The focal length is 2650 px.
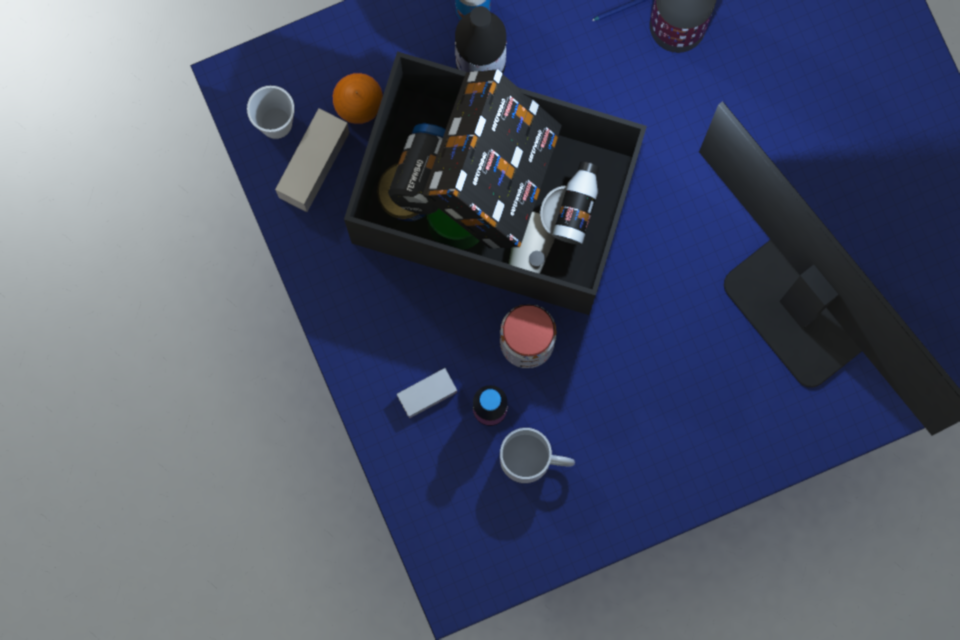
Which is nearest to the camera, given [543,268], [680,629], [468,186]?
[468,186]

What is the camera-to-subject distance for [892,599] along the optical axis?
4695mm

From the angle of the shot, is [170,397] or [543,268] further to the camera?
[170,397]

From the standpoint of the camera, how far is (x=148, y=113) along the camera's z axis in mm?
4812

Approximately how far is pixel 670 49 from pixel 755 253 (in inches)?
13.44

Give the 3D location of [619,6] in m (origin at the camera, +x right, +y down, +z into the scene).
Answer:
(0.215, -0.484, 4.095)

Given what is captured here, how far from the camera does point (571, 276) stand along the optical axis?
159.20 inches

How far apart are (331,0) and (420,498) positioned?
1207 mm

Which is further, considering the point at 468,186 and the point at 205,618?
the point at 205,618

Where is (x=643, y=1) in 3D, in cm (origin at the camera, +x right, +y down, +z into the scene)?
(25.3, -49.2, 409.7)

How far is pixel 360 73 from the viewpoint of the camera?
4.04 metres

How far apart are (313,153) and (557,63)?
0.41 metres

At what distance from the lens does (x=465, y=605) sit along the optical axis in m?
3.98

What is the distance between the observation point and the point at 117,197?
479.1 centimetres

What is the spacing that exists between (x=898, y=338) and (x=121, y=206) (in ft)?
5.58

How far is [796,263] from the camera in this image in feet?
12.70

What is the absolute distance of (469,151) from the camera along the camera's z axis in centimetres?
377.6
